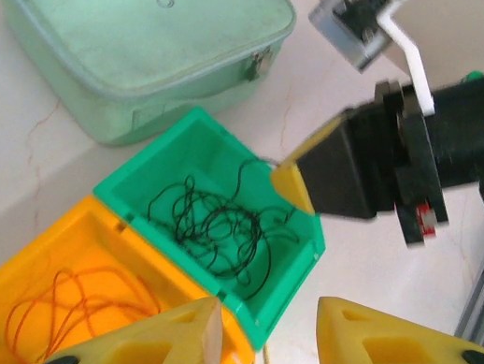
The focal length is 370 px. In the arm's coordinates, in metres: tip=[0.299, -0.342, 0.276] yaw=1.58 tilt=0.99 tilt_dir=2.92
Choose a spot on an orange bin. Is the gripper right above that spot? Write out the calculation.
Orange bin: at (57, 227)
Where the gripper would land: (171, 360)
Offset right in the image ≈ -0.094 m
Offset up in the image ≈ 0.079 m
Image right, in the arm's axes = (cos(yaw), sin(yaw)) = (cos(1.58), sin(1.58)) = (-0.009, 1.000)
Image up, in the arm's axes = (-sin(yaw), cos(yaw)) = (-1.000, -0.009)
Move = offset right × image right + offset up × image up = -0.094 × (-0.009, 1.000) + 0.079 × (-1.000, -0.009) = (-0.078, -0.095) m
Target = tip + move = (0.299, -0.342) + (-0.078, -0.095) = (0.221, -0.437) m
Distance to move = √((-0.078)² + (-0.095)²) = 0.123 m
Lined up (within 0.02 m)? 0.123 ≥ 0.02, so no
